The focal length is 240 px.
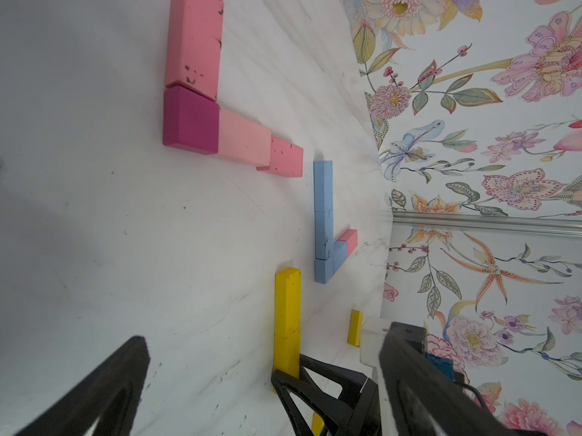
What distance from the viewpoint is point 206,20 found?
138 millimetres

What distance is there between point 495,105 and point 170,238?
655 mm

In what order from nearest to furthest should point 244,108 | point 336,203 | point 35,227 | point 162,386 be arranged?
point 35,227, point 162,386, point 244,108, point 336,203

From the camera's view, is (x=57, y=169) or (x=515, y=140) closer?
(x=57, y=169)

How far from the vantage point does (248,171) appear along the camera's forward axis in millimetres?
205

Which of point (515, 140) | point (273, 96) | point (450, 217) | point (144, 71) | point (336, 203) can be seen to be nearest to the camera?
point (144, 71)

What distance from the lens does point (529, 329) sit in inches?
27.54

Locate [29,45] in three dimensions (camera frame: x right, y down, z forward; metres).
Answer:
(-0.103, -0.064, 0.084)

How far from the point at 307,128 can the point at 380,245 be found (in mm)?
498

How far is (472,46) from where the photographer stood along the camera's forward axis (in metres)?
0.449

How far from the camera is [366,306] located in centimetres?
60.5

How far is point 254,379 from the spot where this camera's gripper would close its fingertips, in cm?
16.6

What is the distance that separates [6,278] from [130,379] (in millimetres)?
62

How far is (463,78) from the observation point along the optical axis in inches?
19.66

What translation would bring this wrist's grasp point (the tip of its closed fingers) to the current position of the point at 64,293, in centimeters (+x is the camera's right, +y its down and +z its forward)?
(-9.1, -1.7, 0.4)

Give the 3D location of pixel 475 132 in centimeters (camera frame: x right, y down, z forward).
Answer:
(41.0, -18.3, 59.5)

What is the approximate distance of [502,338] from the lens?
2.330 ft

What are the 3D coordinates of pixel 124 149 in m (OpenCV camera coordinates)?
(-0.086, -0.033, 0.117)

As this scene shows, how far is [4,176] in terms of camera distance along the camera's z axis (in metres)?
0.081

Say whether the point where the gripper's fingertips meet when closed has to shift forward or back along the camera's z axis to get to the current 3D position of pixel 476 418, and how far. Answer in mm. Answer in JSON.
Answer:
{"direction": "back", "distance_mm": 31}

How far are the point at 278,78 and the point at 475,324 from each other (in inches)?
32.63

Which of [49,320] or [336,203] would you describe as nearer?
[49,320]

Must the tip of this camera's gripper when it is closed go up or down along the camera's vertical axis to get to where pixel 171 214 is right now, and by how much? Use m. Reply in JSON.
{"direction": "up", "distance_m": 0.051}

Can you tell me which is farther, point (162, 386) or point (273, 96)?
point (273, 96)

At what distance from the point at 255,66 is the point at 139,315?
0.197m

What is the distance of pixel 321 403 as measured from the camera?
22.5 cm

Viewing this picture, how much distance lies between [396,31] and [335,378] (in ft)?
1.691
